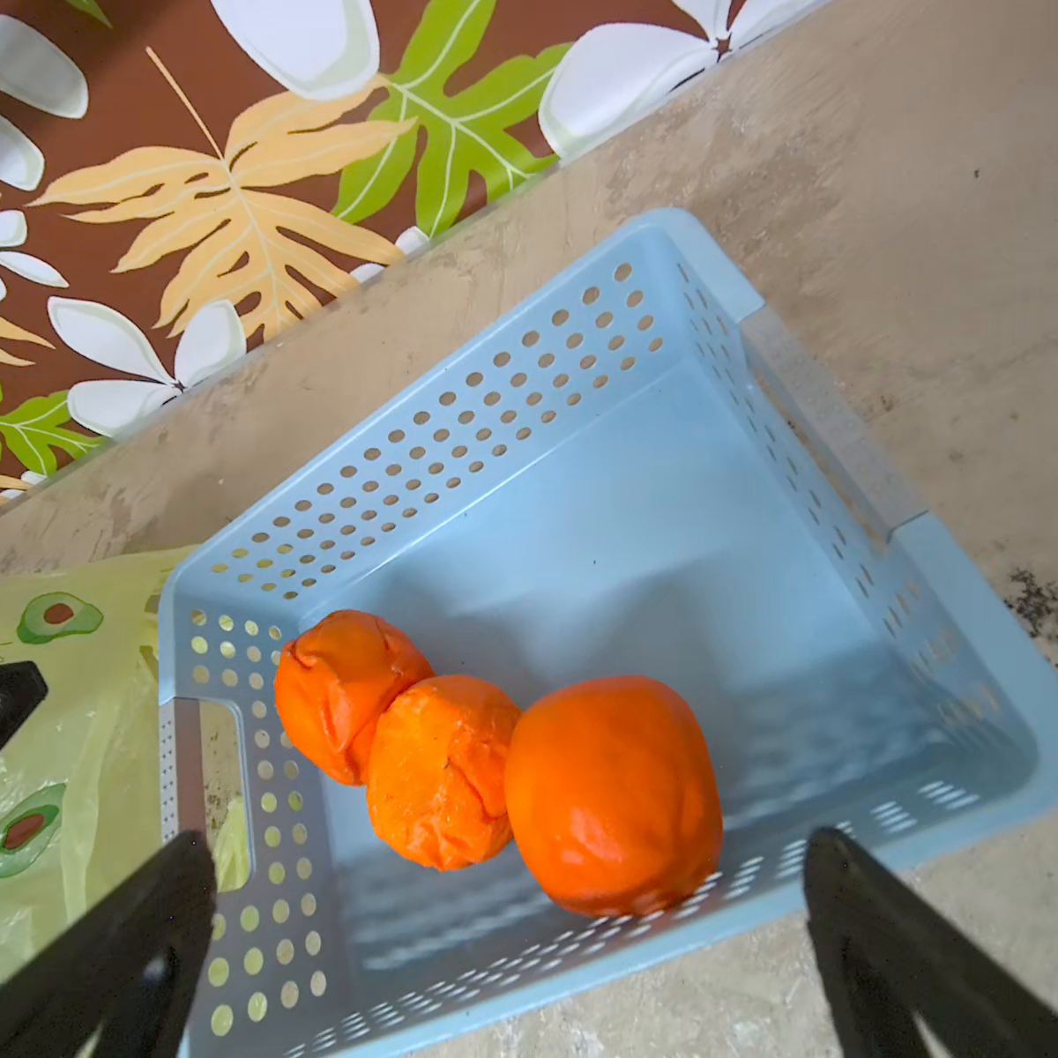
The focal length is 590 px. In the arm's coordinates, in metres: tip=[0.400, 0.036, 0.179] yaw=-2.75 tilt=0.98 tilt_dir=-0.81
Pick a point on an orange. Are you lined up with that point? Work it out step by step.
Orange: at (616, 821)
Spot straight below the gripper: (670, 844)
Error right in the picture ≈ -0.014 m
Error up in the picture ≈ 0.006 m
Picture right, in the arm's axes = (cos(yaw), sin(yaw)) = (cos(-2.75), sin(-2.75)) = (-0.924, -0.382)
Picture up, in the arm's axes = (-sin(yaw), cos(yaw)) = (0.382, -0.924)
Move = error right × picture right + error up × picture up = -0.014 × (-0.924, -0.382) + 0.006 × (0.382, -0.924) = (0.015, 0.000) m
New position = tip + move = (0.400, 0.036) + (0.015, 0.000) = (0.415, 0.036) m
Length of the move = √(0.015² + 0.000²) = 0.015 m
Lined up (within 0.02 m)? 0.015 < 0.02, so yes
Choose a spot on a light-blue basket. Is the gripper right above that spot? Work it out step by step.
Light-blue basket: at (622, 497)
Spot straight below the gripper: (670, 844)
Error right in the picture ≈ -0.022 m
Error up in the picture ≈ 0.138 m
Picture right, in the arm's axes = (cos(yaw), sin(yaw)) = (cos(-2.75), sin(-2.75)) = (-0.924, -0.382)
Picture up, in the arm's axes = (-sin(yaw), cos(yaw)) = (0.382, -0.924)
Move = error right × picture right + error up × picture up = -0.022 × (-0.924, -0.382) + 0.138 × (0.382, -0.924) = (0.073, -0.119) m
New position = tip + move = (0.400, 0.036) + (0.073, -0.119) = (0.473, -0.083) m
Length of the move = √(0.073² + (-0.119)²) = 0.140 m
Lined up (within 0.02 m)? 0.140 ≥ 0.02, so no
